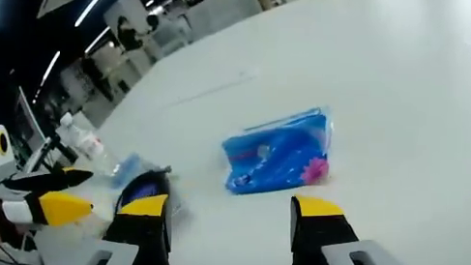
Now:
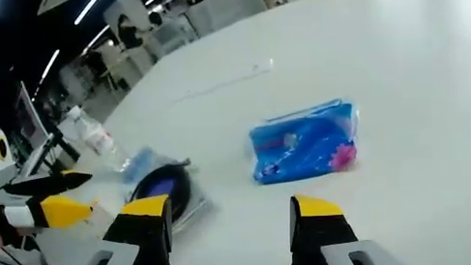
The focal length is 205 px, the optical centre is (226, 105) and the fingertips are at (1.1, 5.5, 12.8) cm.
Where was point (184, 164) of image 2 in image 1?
[165, 171]
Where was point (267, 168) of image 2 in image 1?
[240, 179]
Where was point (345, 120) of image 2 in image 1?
[320, 132]
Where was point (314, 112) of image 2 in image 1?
[290, 122]
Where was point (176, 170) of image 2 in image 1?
[158, 177]
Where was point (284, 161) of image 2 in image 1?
[256, 172]
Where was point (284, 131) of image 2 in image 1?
[259, 141]
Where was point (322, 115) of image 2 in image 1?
[297, 126]
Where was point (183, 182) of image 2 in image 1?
[163, 189]
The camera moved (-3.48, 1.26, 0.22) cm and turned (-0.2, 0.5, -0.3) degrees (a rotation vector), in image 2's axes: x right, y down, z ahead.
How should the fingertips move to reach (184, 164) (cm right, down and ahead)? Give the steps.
Match in image 1: (165, 171)
Lens distortion: too large to triangulate
Depth by eye ~ 29.6 cm
Right of the camera ~ -6.4 cm
Down from the camera ~ 8.9 cm
From the fingertips = (right, down, depth) - fingertips = (-6.4, 8.9, 29.6) - (1.1, 5.5, 12.8) = (-7.5, 3.4, 16.8) cm
Would the fingertips close on that exact spot? no
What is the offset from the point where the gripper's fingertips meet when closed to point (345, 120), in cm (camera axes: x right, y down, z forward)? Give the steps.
Match in image 1: (320, 132)
Lens distortion: too large to triangulate
Depth by eye ~ 20.4 cm
Right of the camera ~ 13.5 cm
Down from the camera ~ 1.6 cm
From the fingertips = (right, down, depth) - fingertips = (13.5, 1.6, 20.4) - (1.1, 5.5, 12.8) = (12.4, -3.9, 7.6) cm
Would the fingertips close on that exact spot? no
